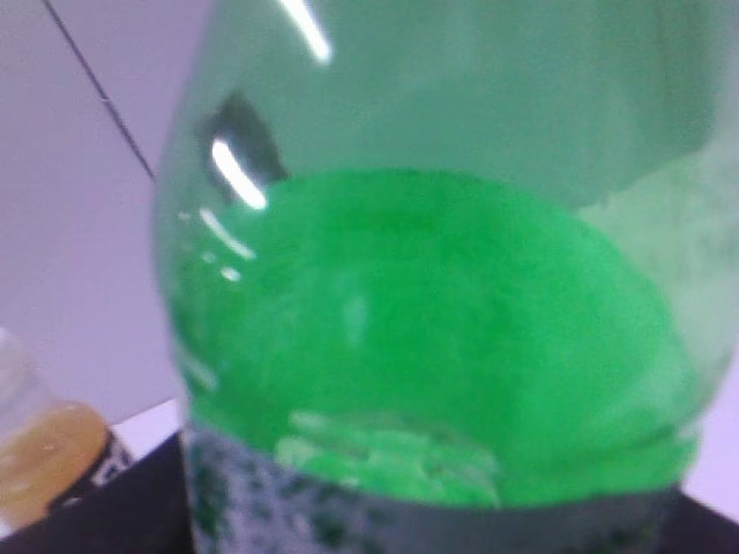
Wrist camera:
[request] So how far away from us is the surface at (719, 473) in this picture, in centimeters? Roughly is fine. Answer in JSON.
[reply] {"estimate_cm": 23}
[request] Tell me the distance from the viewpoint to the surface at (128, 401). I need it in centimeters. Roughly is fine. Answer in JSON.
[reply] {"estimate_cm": 36}
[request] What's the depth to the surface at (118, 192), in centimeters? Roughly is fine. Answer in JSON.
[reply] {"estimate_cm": 31}
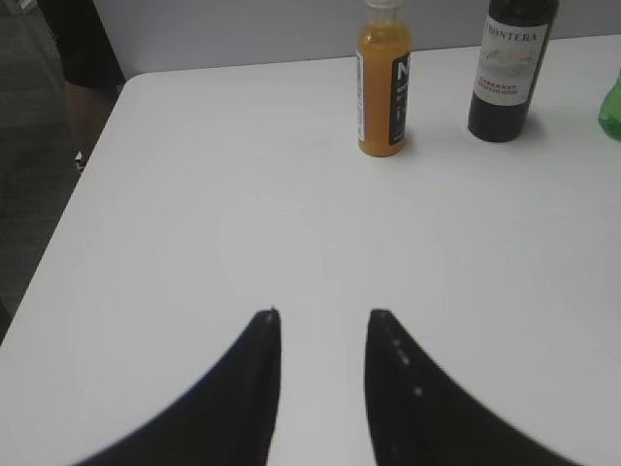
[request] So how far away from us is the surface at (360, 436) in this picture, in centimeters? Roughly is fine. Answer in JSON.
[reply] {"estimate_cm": 31}
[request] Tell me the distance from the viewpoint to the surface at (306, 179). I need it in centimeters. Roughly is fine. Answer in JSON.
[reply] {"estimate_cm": 48}
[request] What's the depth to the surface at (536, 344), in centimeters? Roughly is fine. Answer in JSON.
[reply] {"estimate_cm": 35}
